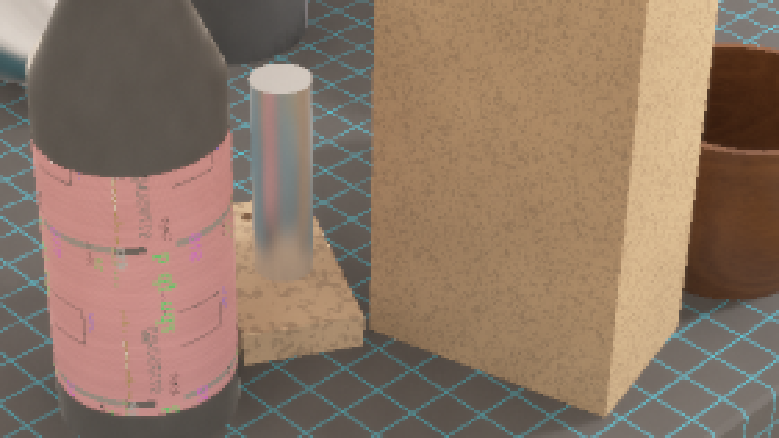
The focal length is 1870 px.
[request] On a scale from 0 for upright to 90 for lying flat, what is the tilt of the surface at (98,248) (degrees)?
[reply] 0 deg
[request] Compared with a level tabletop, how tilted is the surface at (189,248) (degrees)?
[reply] 90 deg
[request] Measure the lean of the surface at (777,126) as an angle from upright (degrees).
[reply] 4 deg
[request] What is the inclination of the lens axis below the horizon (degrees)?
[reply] 34 deg
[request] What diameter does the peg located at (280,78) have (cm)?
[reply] 2.0 cm
